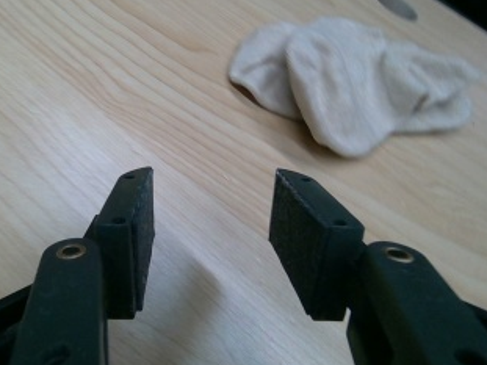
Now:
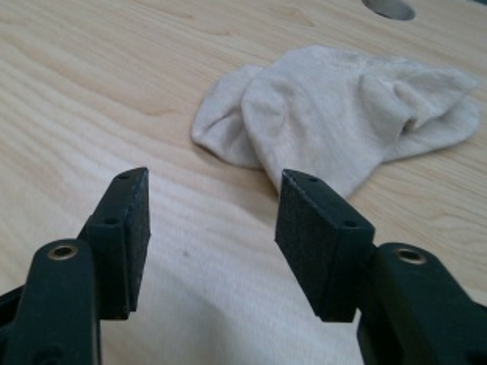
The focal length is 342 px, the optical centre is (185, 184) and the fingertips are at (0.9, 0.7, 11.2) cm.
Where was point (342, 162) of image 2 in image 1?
[364, 121]
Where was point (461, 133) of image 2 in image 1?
[455, 120]
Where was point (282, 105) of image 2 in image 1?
[318, 61]
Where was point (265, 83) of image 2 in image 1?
[307, 39]
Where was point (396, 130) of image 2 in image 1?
[411, 103]
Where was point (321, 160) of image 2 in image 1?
[348, 116]
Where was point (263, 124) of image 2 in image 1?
[304, 73]
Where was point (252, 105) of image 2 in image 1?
[297, 55]
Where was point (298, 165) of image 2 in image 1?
[327, 118]
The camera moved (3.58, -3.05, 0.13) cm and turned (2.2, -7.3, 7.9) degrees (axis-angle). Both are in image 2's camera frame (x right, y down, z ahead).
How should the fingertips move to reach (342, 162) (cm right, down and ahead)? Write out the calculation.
Match in image 1: (364, 121)
Lens distortion: small
With the camera's turn undone = (364, 121) rotated by (-2.2, 7.3, -7.9) degrees = (411, 101)
Disparity in x = 411 - 342 = 69 px
Pixels from centre = 411 - 185 = 226 px
Depth = (focal length * move right - pixels from centre * move ahead) / disparity = (342 * 3.58 - 226 * 0.13) / 69 = (1224.36 - 29.38) / 69 = 1194.98 / 69 = 17.3 cm
Right of the camera = (x - centre x) * depth / focal length = (342 - 185) * 17.3 / 342 = 7.9 cm
Down from the camera = (y - centre y) * depth / focal length = (162 - 184) * 17.3 / 342 = -1.1 cm
Offset = (right, down, depth) - fingertips = (7.9, -1.1, 17.3) - (0.9, 0.7, 11.2) = (7.0, -1.8, 6.1) cm
Would closing now pinch that exact spot? no
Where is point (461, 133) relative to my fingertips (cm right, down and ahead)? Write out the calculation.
Match in image 1: (455, 120)
Lens distortion: small
With the camera's turn undone = (455, 120) rotated by (-2.2, 7.3, -7.9) degrees = (519, 83)
Disparity in x = 519 - 461 = 58 px
Pixels from centre = 519 - 185 = 334 px
Depth = (focal length * move right - pixels from centre * move ahead) / disparity = (342 * 3.58 - 334 * 0.13) / 58 = (1224.36 - 43.42) / 58 = 1180.94 / 58 = 20.4 cm
Right of the camera: about 16.7 cm
Down from the camera: about -3.0 cm
Offset = (right, down, depth) - fingertips = (16.7, -3.0, 20.4) - (0.9, 0.7, 11.2) = (15.8, -3.7, 9.2) cm
Would closing now pinch that exact spot? no
